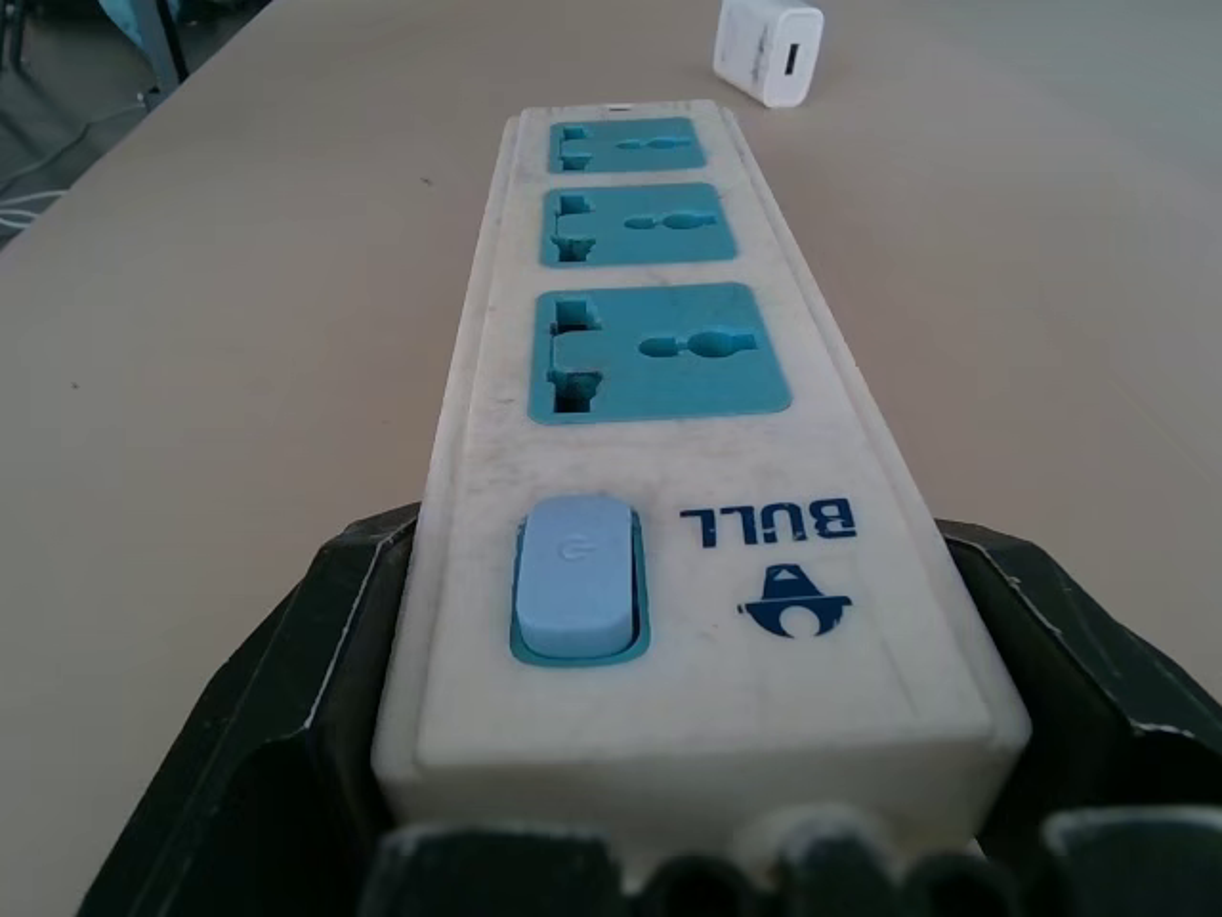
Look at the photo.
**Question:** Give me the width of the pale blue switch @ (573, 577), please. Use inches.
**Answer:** 0.5 inches

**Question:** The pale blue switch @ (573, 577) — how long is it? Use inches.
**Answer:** I'd say 0.7 inches.

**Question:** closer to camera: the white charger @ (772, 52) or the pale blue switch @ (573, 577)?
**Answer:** I'd say the pale blue switch.

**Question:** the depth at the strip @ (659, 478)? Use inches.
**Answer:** I'd estimate 3.3 inches.

